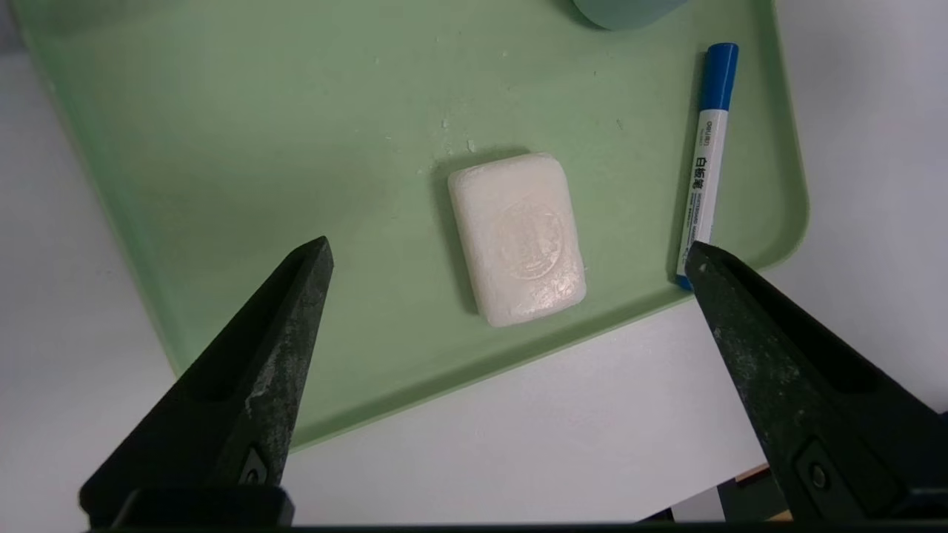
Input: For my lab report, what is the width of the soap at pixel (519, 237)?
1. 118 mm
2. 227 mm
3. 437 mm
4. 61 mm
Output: 4
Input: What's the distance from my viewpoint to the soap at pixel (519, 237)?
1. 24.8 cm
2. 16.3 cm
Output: 1
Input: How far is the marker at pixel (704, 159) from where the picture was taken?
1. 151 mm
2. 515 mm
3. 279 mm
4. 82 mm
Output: 3
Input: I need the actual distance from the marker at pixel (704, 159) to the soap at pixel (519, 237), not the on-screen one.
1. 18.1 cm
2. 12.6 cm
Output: 2
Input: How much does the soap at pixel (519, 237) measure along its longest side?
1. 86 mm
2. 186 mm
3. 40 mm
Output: 1
